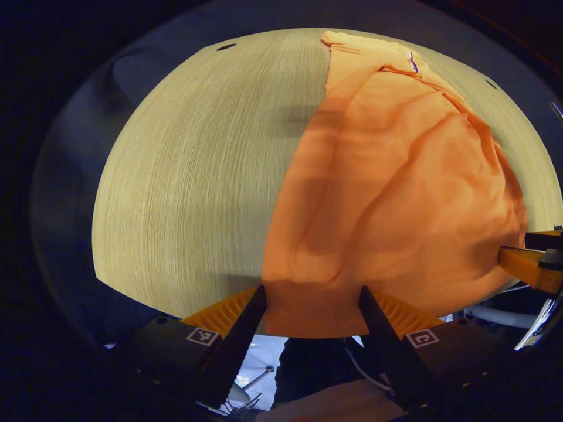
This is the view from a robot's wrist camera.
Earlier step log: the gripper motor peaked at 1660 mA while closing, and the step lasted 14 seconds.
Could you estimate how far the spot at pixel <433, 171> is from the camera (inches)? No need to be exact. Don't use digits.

five inches

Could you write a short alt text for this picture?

A robot gripper's wide-angle view of orange fabric spread over a light wood-grain table.

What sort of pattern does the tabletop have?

Fine, streaky wood grain

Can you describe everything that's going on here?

A fisheye camera looks across a pale wood-grain table with a wrinkled piece of orange fabric covering much of its right side. Two gripper fingers with black and orange parts reach in from the bottom, and another black and orange device touches the cloth at the right edge. The borders of the view are dark, and part of a person seems to be visible at the bottom.

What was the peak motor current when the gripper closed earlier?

The gripper motor peaked at 1660 mA.

